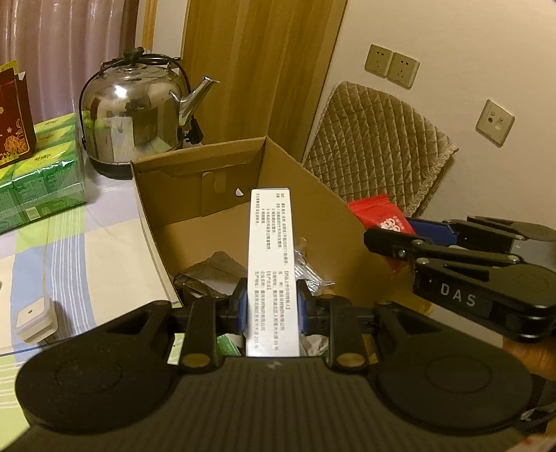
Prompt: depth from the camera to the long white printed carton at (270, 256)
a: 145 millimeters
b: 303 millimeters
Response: a

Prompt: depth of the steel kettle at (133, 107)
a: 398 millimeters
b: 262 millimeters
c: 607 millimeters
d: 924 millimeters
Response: a

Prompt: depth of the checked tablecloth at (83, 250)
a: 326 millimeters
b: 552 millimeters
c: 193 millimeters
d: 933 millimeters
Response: a

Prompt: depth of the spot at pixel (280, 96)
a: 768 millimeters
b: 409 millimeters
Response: a

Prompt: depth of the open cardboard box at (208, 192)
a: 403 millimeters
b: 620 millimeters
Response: a

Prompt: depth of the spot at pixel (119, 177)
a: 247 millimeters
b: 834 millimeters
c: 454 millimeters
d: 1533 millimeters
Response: c

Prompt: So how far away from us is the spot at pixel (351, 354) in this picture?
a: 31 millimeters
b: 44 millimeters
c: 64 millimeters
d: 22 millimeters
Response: c

